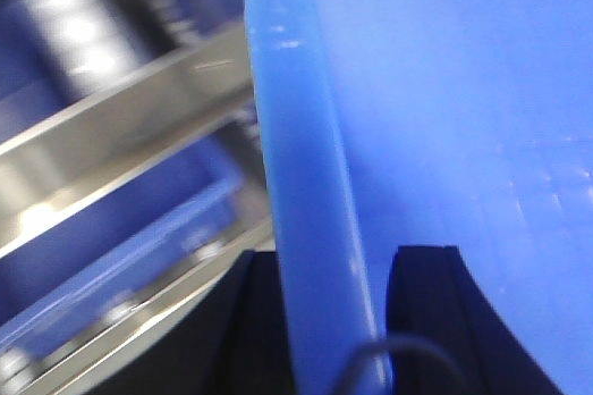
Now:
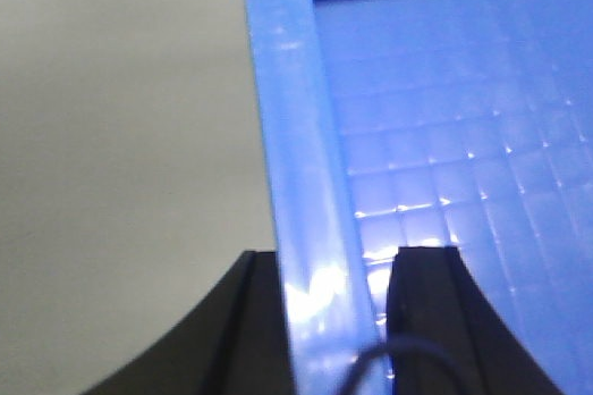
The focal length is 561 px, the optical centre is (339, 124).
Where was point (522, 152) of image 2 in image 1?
[522, 150]
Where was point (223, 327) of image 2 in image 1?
on the gripper
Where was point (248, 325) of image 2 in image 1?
on the gripper
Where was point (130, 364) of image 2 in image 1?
on the gripper
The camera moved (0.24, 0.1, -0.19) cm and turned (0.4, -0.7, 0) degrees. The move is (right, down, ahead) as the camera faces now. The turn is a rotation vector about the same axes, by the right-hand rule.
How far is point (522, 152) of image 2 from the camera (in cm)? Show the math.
Match in image 1: (522, 150)
Lens distortion: small
Corrected for the turn = (522, 150) rotated by (-0.4, 0.7, 0) degrees = (530, 154)
Disparity in x = 530 - 522 = 8 px, too small to triangulate
Depth ≈ 28.6 cm
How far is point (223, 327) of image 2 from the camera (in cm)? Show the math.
Match in image 1: it moves with the camera, so can't triangulate
Depth ≈ 8.5 cm
